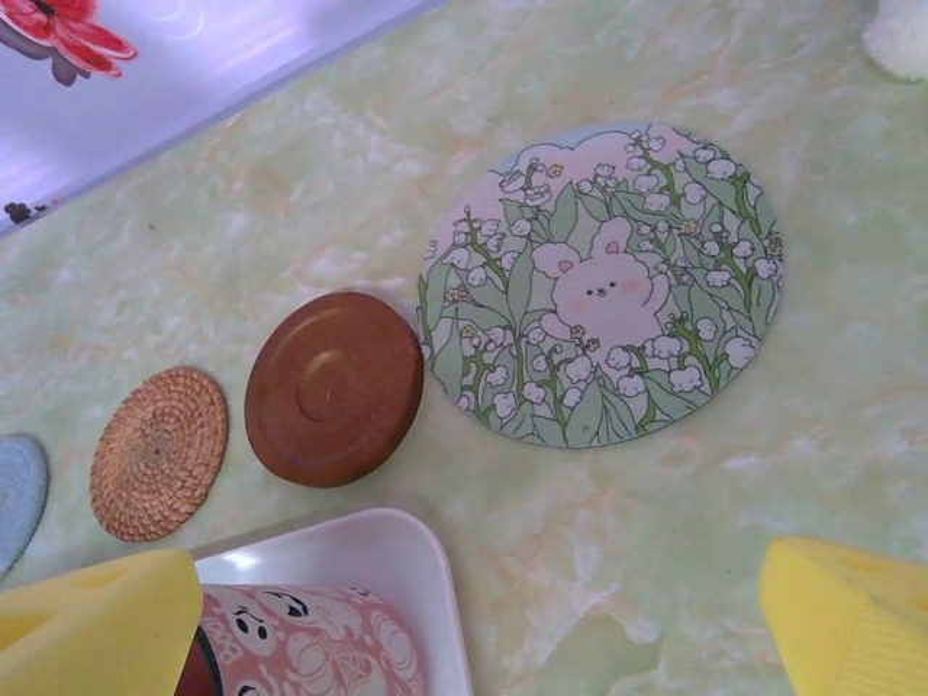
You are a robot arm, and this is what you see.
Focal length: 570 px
Suppose someone nudged the white plush toy closer to the gripper. In the camera's view, would it shift right or left? left
Gripper's leading side when heading for the white plush toy, camera view: right or left? right
